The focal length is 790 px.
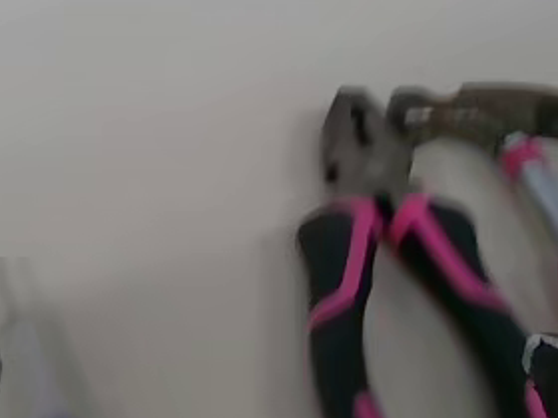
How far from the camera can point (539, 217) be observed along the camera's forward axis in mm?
239

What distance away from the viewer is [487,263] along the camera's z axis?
0.744 ft

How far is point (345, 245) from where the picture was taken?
0.21m

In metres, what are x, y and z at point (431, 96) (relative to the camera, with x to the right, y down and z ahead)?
(0.049, -0.036, 0.269)

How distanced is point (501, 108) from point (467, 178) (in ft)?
0.09

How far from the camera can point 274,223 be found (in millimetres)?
235

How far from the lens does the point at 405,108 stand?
0.27m

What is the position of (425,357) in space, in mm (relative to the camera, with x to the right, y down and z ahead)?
(37, 38, 200)

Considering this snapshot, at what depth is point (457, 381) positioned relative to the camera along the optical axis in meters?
0.20

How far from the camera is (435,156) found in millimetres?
262

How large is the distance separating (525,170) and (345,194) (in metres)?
0.06

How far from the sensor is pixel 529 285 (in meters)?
0.22

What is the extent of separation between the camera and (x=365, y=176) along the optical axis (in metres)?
0.23

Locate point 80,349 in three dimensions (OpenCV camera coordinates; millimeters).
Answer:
(-51, 36, 195)
